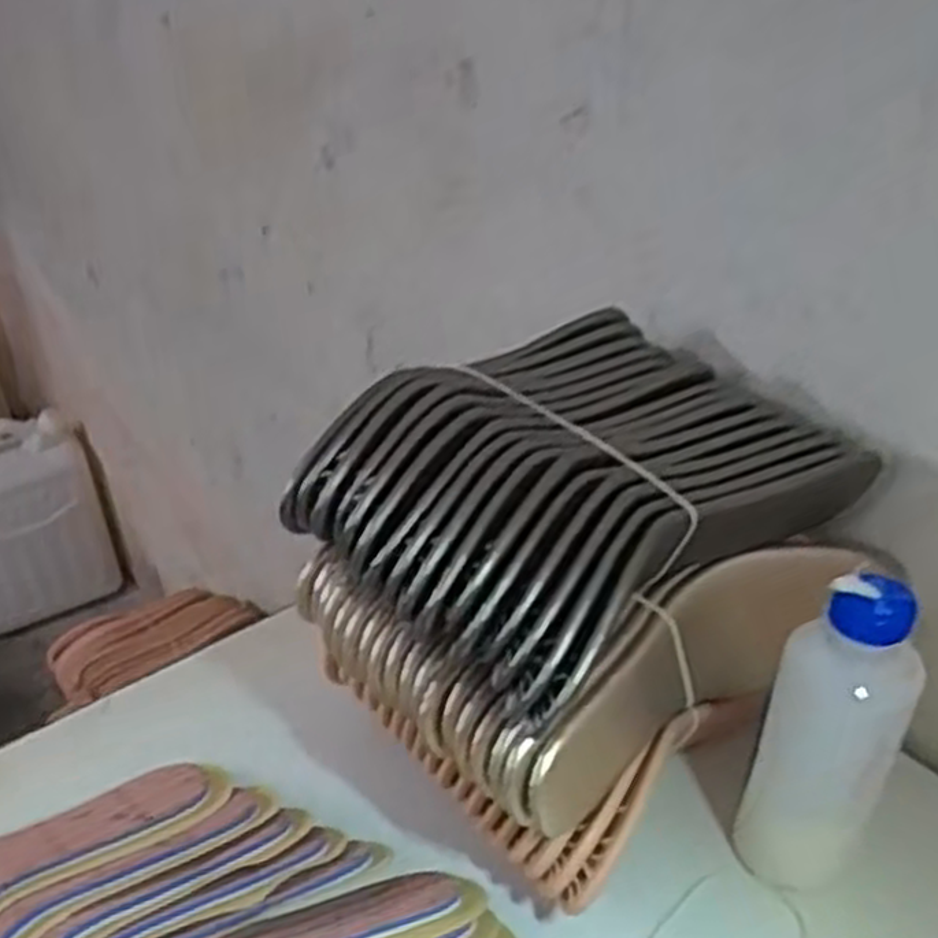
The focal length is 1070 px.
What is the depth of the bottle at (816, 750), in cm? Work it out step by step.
Edge pixels: (890, 576), (770, 885)
Actual size ≈ 15.2 cm
Apparent size = √((890 - 770)² + (885 - 576)²) = 331 px
Distance from the camera = focal length × actual size / apparent size = 1070 × 15.2 / 331 = 49.1 cm
